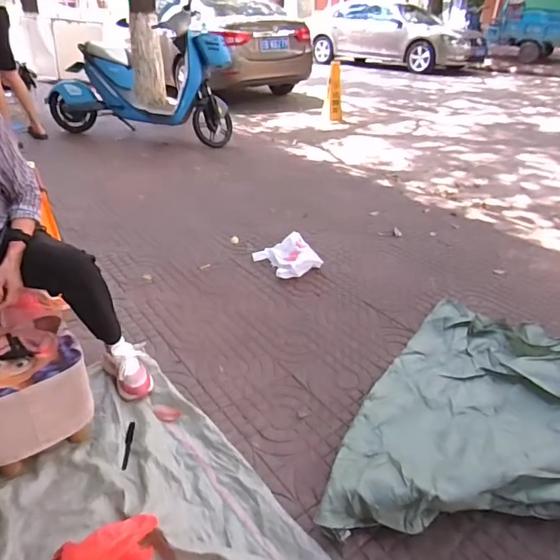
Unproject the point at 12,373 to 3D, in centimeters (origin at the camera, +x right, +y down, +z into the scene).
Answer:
(-56.7, 19.6, 96.6)

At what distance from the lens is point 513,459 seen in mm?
978

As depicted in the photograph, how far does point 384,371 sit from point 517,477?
47.5 centimetres

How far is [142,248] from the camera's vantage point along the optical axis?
1979mm

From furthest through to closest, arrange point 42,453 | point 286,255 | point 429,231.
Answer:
point 429,231 → point 286,255 → point 42,453

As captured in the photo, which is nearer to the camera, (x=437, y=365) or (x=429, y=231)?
(x=437, y=365)

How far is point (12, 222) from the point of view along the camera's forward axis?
1.164m

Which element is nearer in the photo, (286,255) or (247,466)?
(247,466)

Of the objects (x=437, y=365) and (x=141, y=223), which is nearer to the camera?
(x=437, y=365)

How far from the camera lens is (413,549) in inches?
36.83

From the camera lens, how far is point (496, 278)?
1.780 m

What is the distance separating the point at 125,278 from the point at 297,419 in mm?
893

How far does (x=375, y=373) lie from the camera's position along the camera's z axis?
4.415 ft

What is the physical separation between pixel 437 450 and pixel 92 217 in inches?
73.61

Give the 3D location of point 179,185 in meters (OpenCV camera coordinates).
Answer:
(-0.581, -0.547, 2.565)

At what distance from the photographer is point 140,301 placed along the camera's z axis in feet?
5.267

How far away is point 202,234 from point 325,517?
55.99 inches

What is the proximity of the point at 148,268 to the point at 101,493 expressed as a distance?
95.8 centimetres

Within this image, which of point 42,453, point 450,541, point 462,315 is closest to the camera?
point 450,541

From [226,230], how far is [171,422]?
113.4 cm

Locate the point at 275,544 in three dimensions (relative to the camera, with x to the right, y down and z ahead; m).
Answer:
(-0.009, 0.526, 0.920)

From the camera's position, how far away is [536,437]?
1.131 metres

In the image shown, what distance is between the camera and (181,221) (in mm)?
2186
